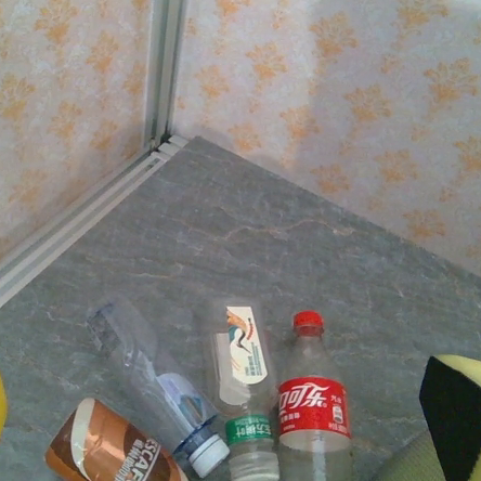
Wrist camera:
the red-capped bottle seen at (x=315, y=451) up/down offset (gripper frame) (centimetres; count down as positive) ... 25.2
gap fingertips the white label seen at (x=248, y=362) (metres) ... 0.308
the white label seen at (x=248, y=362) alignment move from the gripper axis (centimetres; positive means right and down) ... 3.4, 21.0
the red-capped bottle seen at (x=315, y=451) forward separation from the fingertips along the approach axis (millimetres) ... 165
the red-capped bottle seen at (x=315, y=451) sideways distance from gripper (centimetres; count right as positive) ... 8.7
